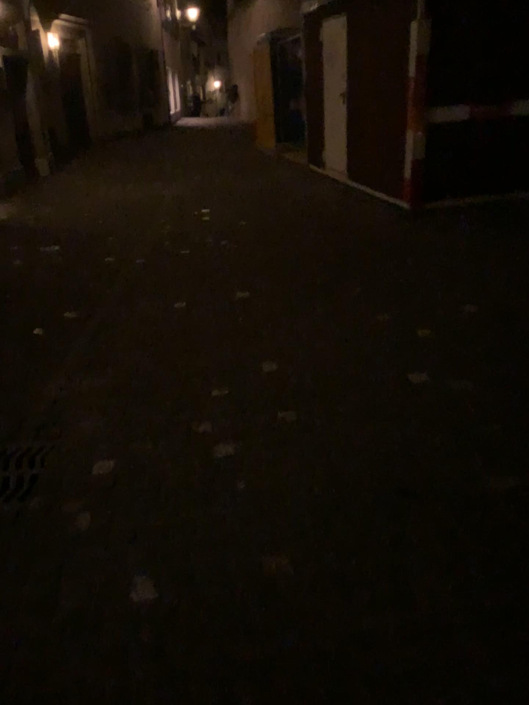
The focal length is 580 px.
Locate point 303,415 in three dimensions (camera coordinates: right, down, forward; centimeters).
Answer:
(19, 35, 283)

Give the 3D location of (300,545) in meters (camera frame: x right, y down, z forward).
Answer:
(0.13, 0.68, 1.99)

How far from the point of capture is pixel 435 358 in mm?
3311

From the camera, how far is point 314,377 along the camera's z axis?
319 cm

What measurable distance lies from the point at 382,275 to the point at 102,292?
7.55 ft

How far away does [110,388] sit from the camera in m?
3.22

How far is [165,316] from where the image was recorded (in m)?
4.16

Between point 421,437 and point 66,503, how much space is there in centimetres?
152

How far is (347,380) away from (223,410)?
0.70m

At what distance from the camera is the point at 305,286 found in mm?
4562

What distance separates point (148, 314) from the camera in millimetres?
4234

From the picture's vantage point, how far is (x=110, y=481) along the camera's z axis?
241cm

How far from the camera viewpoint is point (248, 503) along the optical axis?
2.22m

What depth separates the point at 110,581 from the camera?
6.17 feet

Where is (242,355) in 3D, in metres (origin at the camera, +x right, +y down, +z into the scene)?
(-0.13, 0.06, 3.51)

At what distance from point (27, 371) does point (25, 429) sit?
0.66 metres

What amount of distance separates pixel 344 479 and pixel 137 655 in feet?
3.39
